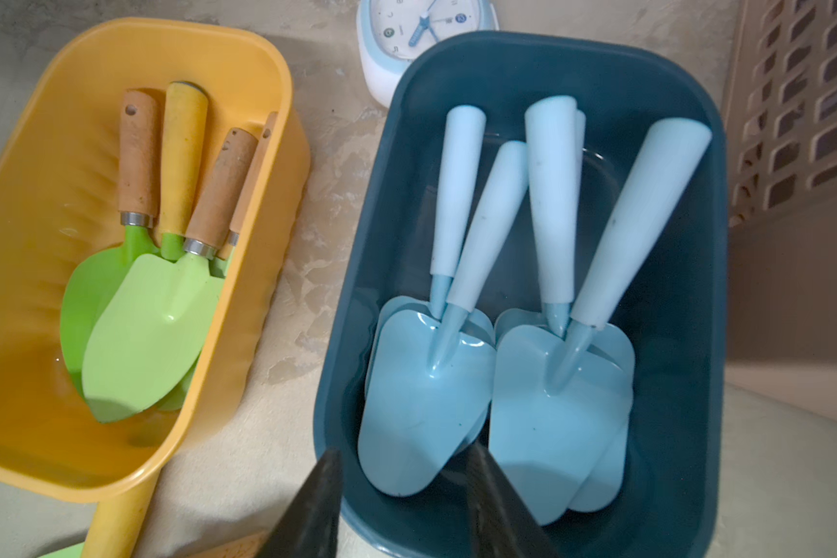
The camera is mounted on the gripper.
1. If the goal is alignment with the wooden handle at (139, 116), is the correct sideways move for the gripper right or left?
left
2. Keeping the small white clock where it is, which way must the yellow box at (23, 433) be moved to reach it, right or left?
right
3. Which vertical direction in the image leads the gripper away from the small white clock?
down
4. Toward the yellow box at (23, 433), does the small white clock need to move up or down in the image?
down
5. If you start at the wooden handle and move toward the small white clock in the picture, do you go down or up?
up
